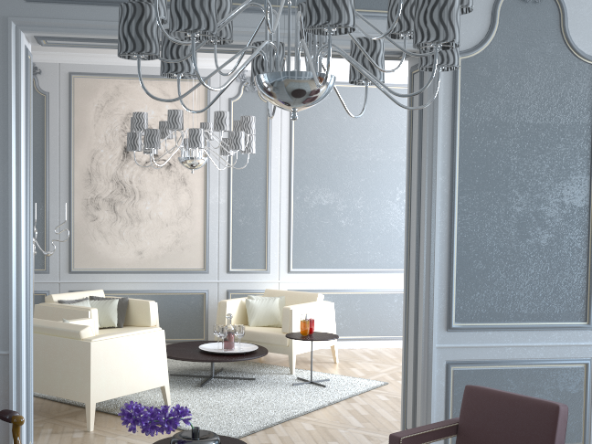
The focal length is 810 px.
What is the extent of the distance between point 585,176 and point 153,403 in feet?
10.3

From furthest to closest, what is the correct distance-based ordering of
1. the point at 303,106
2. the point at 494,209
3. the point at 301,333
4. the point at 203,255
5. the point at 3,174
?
the point at 203,255 → the point at 301,333 → the point at 494,209 → the point at 3,174 → the point at 303,106

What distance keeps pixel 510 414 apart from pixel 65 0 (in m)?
2.73

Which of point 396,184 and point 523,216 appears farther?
point 396,184

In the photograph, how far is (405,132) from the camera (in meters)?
7.99

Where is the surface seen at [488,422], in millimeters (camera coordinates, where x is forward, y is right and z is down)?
(3355, 791, 827)

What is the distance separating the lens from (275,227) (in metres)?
7.76

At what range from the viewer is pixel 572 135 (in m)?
4.37

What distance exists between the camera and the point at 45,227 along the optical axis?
288 inches

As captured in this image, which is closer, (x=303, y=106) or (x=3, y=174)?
(x=303, y=106)

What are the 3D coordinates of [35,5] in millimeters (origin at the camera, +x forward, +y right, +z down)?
(3805, -1232, -1025)

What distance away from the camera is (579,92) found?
14.3 feet

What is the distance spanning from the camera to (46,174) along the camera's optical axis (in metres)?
7.31

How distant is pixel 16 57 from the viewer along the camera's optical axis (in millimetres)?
3804

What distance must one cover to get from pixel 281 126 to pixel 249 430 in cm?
360

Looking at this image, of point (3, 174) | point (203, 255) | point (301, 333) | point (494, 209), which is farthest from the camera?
point (203, 255)

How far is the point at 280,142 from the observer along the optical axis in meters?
7.75

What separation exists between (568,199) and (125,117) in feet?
14.4

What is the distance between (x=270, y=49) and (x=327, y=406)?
3.76 meters

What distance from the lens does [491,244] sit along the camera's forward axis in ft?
14.1

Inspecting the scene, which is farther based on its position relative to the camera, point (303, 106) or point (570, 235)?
point (570, 235)

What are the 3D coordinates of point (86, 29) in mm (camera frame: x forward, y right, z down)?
(3865, -1004, -920)

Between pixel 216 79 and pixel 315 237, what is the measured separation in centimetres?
178
